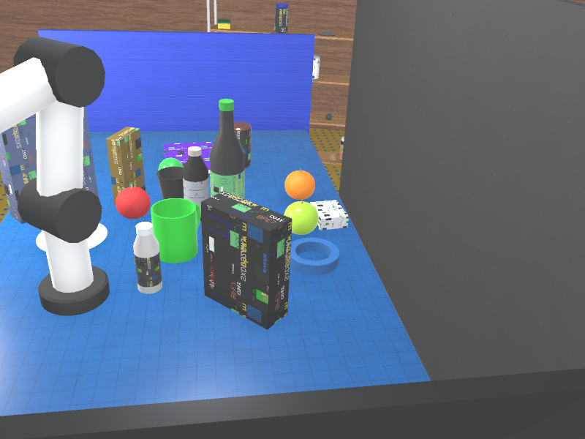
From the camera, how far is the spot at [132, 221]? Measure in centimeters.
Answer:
128.3
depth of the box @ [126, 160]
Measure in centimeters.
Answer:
130.3
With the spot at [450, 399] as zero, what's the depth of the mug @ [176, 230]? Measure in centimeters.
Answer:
71.6
